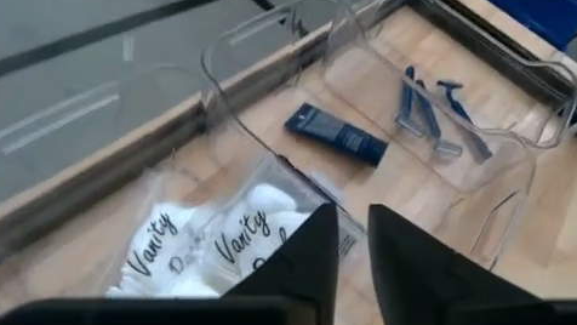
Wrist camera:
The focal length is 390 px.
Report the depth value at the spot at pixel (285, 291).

6.1 cm

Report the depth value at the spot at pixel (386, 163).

41.4 cm

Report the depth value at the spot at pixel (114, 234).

29.5 cm

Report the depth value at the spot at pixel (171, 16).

171.5 cm

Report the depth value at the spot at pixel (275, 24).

35.1 cm

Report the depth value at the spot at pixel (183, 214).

29.1 cm

